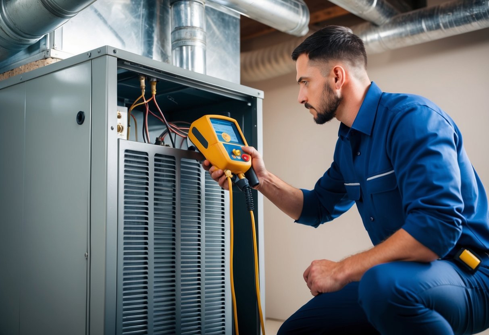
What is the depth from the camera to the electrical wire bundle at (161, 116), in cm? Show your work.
Edges: (150, 78), (150, 143)
Actual size across the line of sight ≈ 20.4 cm
Apparent size = 143 - 78 = 65 px
Focal length ≈ 470 px
Depth = focal length * actual size / apparent size = 470 * 20.4 / 65 = 147.5 cm
